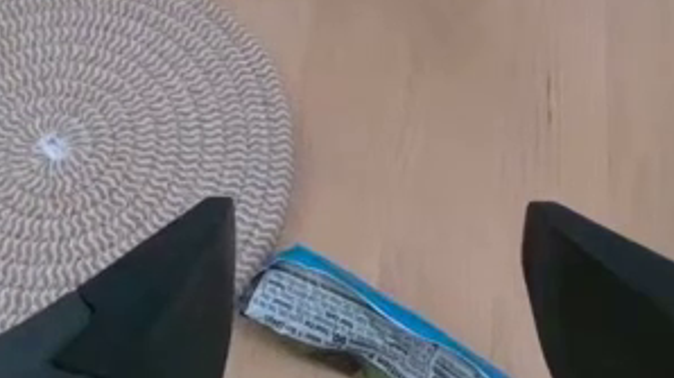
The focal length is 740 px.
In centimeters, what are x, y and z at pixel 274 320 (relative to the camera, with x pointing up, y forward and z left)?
(-4.7, 27.2, 2.3)

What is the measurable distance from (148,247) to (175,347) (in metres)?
0.015

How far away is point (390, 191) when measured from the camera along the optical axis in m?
0.315

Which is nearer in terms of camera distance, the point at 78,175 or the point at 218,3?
the point at 78,175

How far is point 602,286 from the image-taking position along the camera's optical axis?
0.085 metres

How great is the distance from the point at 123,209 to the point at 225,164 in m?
0.045

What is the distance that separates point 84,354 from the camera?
0.207ft

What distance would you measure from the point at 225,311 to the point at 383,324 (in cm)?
16.9

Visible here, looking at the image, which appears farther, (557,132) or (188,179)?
(557,132)

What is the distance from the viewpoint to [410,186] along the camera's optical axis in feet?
1.040

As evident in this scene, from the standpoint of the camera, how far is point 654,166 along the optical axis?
332 millimetres

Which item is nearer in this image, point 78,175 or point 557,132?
point 78,175

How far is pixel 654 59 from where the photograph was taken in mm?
356

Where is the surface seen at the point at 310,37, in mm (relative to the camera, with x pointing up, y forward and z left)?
(72, 342, 12)

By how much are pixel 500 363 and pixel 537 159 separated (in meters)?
0.091

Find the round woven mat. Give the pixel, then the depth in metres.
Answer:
(53, 148), 0.300 metres

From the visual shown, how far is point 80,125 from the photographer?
1.002 ft

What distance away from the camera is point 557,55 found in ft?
1.154
